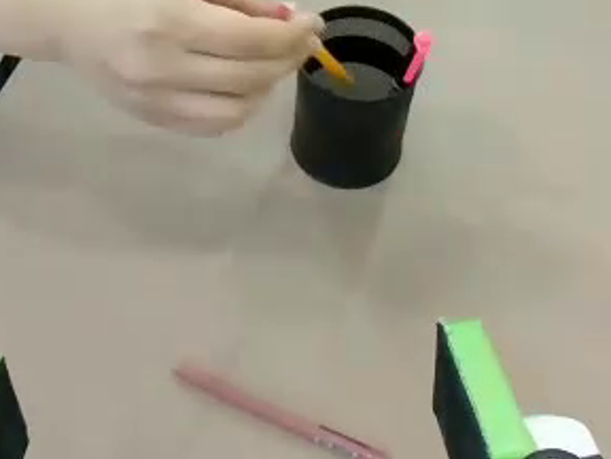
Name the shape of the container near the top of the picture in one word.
Cylinder
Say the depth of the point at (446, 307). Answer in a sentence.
That's 50.5 cm.
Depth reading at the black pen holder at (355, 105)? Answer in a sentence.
The depth is 46.8 cm.
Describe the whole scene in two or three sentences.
A black holder stands on a plain greyish-beige surface with a bright pink item sticking out of it, and a hand from the upper left holds an orange stick-like item at its opening. A dusty pink pen lies on the surface closer to the camera. Parts of a gripper, one with a green face, show at the lower edges.
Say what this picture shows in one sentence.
A hand holds an orange pen or pencil at the opening of a black holder, while a pink pen lies on the surface nearby.
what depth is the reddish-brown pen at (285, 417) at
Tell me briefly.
Somewhere near 46.0 cm.
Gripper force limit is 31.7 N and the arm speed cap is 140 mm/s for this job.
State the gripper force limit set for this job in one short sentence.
The gripper force limit is 31.7 N.
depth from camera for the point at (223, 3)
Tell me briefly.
About 39.2 cm.
